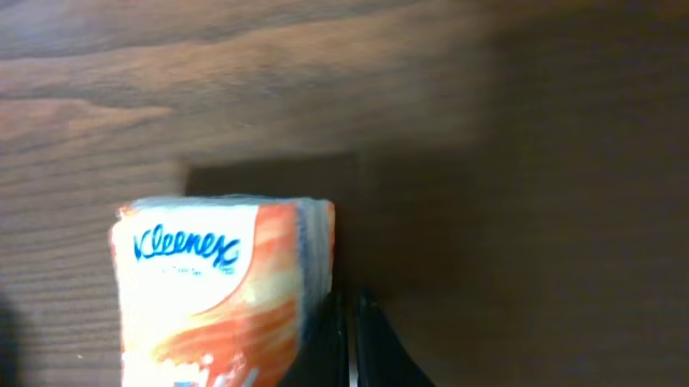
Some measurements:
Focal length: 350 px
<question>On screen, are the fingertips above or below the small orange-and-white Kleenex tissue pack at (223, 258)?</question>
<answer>The fingertips appear below the small orange-and-white Kleenex tissue pack at (223, 258) in the camera image.</answer>
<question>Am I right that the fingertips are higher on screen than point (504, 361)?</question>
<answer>Yes.</answer>
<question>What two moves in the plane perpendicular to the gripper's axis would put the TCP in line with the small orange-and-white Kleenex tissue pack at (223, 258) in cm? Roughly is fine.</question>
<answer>You point straight at the small orange-and-white Kleenex tissue pack at (223, 258) after moving 2 centimeters to the left and 3 centimeters up.</answer>
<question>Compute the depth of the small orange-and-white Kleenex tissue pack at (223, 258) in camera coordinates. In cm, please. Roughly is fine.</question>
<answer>The distance from the camera to the small orange-and-white Kleenex tissue pack at (223, 258) is 7 centimeters.</answer>
